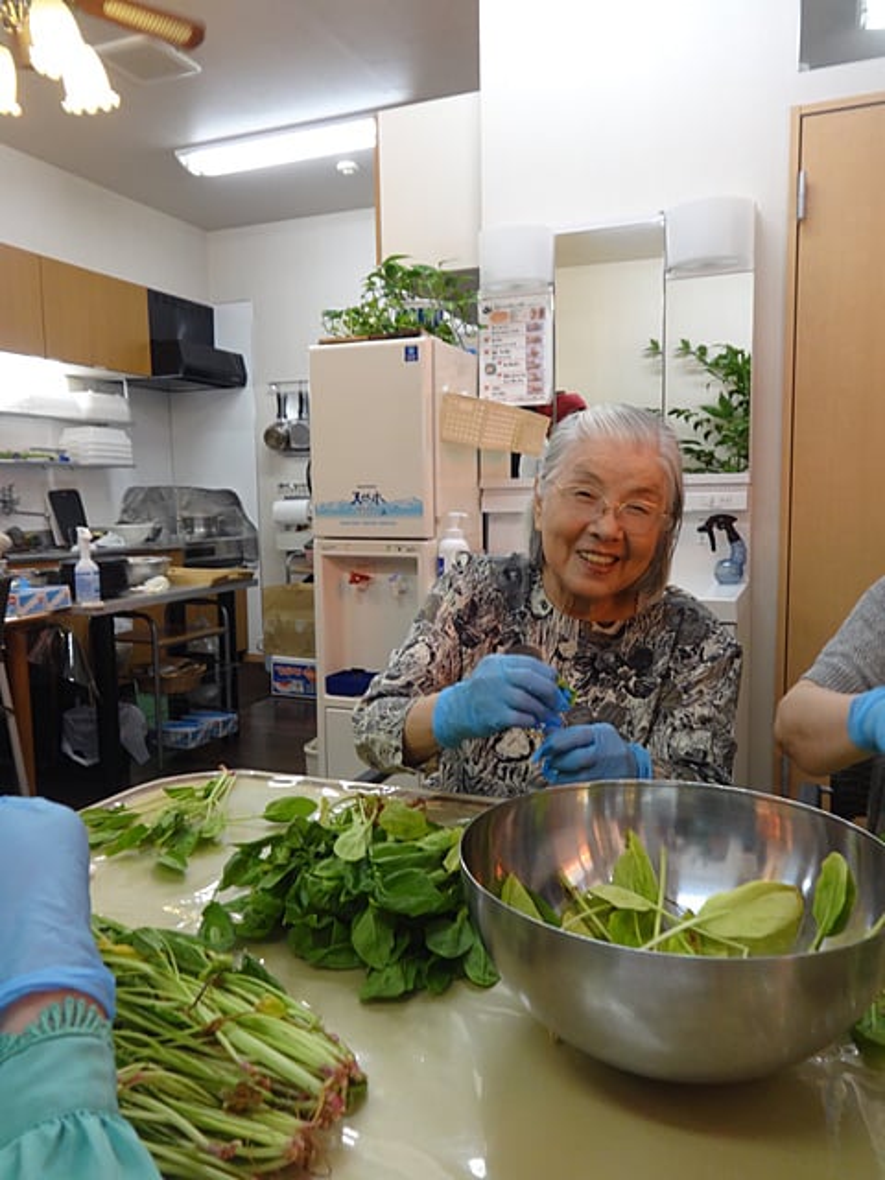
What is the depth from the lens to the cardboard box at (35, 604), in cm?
308.0
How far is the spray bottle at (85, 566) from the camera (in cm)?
330.9
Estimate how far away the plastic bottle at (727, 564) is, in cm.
278.5
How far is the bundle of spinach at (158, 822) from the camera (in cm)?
110.1
